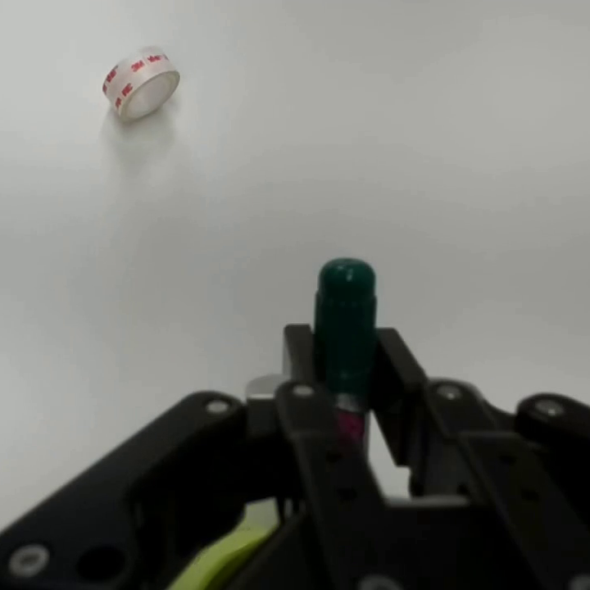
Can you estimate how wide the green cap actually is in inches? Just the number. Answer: 0.6
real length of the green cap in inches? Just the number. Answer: 1.5
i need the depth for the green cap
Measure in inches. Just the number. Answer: 6.3
